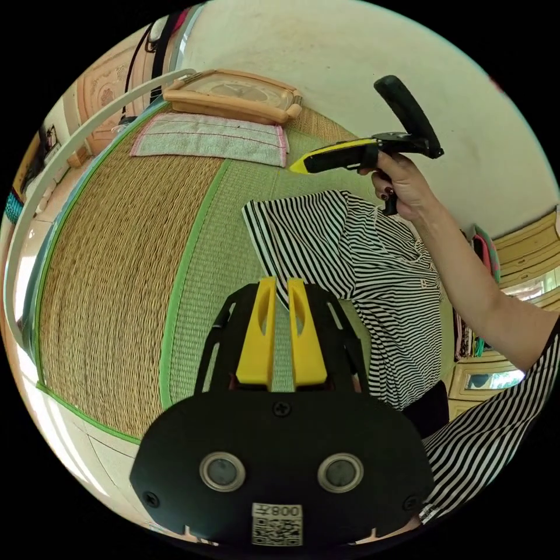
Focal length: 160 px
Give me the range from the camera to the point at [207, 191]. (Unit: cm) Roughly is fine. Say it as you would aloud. Twenty-eight centimetres.
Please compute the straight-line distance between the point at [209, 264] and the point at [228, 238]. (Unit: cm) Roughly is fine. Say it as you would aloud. Six centimetres.
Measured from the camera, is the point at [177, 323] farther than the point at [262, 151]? No.
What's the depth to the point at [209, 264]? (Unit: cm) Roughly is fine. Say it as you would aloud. Twenty-six centimetres.
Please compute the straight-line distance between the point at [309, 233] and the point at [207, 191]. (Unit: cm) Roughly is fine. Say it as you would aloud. Twenty-three centimetres.
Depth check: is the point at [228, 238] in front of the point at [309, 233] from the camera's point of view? Yes.
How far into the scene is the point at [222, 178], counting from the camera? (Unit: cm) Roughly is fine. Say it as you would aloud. Twenty-nine centimetres.
